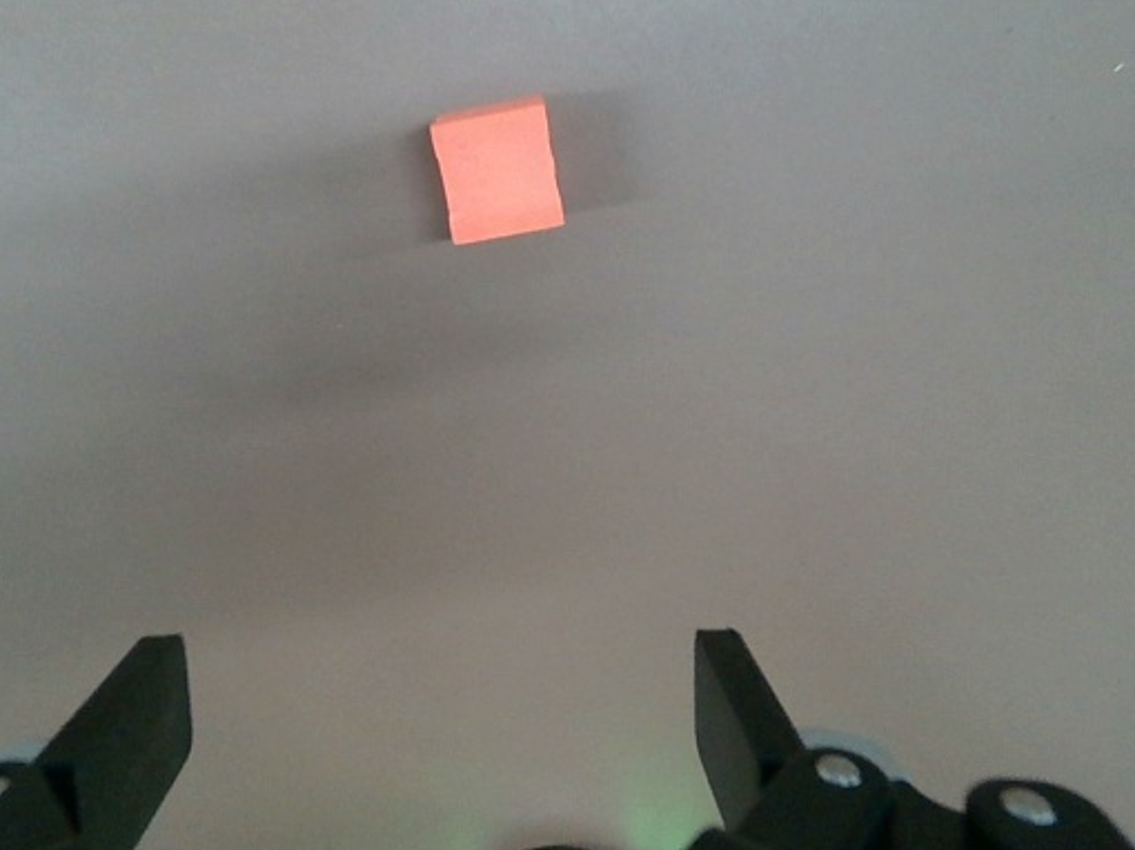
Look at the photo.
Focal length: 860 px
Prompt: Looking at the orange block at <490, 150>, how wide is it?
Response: About 58 millimeters.

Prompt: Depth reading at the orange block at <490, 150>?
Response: About 445 millimeters.

